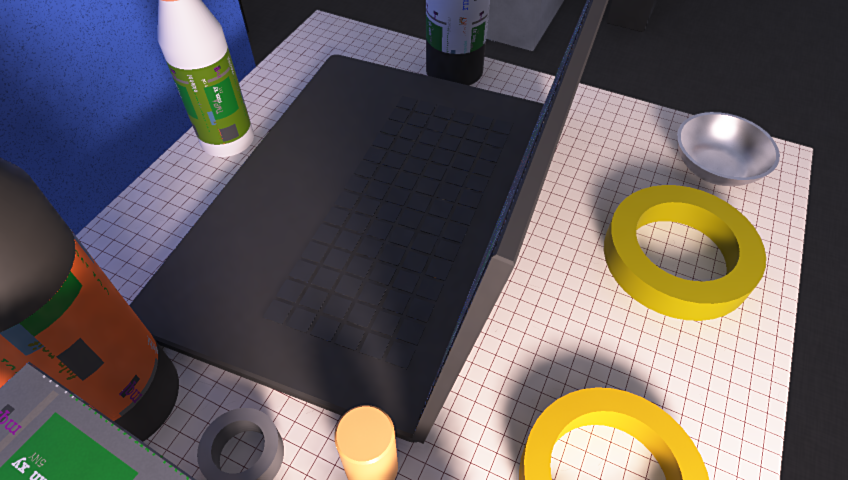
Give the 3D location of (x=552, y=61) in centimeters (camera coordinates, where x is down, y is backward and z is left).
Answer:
(-60.0, -196.1, -43.2)

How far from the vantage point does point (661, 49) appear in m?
2.004

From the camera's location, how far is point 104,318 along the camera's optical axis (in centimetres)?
30.3

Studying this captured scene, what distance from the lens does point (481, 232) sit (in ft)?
1.521

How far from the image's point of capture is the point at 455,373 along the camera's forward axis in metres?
0.271

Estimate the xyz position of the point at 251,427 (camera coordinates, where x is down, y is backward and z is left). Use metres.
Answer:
(0.120, -0.373, 0.110)

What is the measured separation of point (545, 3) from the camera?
1910 millimetres

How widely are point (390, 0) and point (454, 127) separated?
6.040 feet

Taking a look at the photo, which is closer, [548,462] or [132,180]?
[548,462]

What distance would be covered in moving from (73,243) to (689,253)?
42.3 cm

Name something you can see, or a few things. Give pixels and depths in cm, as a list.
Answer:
- laptop (366, 237): 46.1 cm

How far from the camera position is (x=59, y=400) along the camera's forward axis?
20.4 centimetres

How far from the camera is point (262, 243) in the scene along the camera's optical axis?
457 mm

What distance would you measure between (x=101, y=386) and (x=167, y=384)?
6.3cm

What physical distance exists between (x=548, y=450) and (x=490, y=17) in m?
1.847

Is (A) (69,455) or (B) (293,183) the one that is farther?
(B) (293,183)

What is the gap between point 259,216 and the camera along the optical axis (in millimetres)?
474

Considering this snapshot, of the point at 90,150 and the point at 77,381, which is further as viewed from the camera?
the point at 90,150
